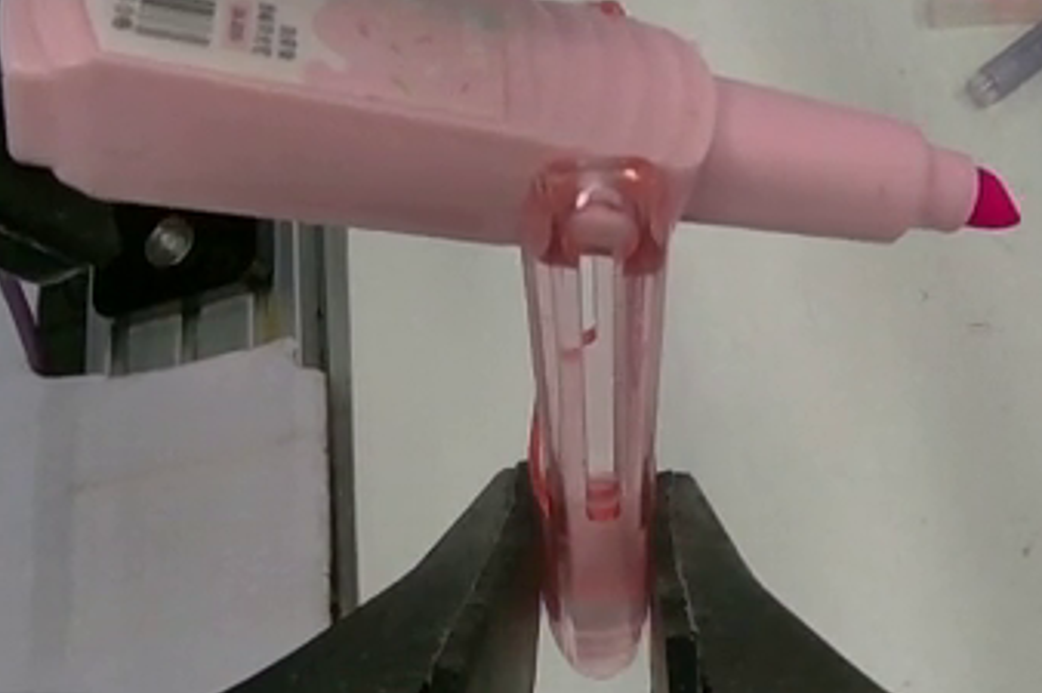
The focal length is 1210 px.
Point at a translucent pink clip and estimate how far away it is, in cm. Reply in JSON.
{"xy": [599, 217], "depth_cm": 8.7}
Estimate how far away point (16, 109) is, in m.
0.080
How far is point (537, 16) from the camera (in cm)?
9.0
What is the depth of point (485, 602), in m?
0.099
